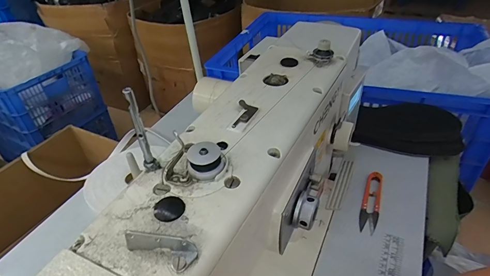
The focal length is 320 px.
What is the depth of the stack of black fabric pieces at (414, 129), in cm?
61.1
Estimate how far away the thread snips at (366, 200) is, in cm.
49.4
